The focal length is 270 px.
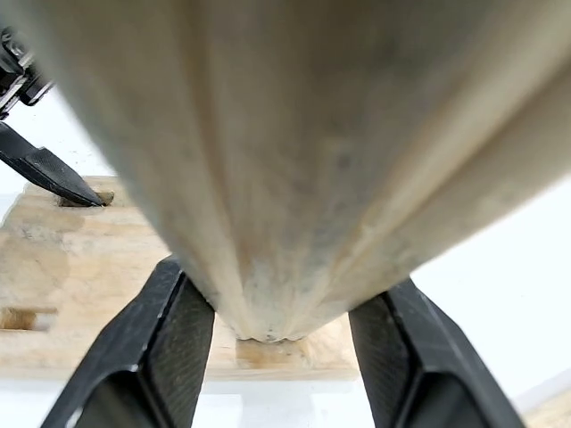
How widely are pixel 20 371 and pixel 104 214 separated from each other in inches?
3.85

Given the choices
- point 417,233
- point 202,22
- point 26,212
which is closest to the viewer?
point 202,22

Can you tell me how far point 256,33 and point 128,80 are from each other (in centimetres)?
1.8

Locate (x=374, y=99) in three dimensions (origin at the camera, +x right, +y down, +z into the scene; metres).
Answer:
(0.012, -0.018, 0.037)

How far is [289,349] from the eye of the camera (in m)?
0.129

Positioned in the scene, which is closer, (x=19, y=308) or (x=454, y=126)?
(x=454, y=126)

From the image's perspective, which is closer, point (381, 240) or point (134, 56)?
point (134, 56)

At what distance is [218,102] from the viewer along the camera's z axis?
0.123ft

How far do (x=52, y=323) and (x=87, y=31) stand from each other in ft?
0.513

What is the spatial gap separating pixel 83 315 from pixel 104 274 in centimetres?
2.4

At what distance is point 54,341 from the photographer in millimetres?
132

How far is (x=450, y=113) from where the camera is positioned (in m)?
0.038

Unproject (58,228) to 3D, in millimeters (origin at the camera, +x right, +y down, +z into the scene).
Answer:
(-146, -2, 176)

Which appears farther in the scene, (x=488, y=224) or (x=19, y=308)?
(x=19, y=308)

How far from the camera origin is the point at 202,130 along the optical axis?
0.040 metres

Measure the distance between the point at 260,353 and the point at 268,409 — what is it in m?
0.025

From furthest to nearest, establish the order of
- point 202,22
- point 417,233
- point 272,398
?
point 272,398 → point 417,233 → point 202,22

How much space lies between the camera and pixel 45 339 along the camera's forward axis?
0.133 meters

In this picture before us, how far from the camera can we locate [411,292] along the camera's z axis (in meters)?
0.064

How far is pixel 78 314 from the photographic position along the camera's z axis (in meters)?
0.140

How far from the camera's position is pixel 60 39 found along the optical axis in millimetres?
35

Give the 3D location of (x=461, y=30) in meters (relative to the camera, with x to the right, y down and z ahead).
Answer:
(0.021, -0.024, 0.032)

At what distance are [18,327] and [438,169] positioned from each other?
0.198 meters
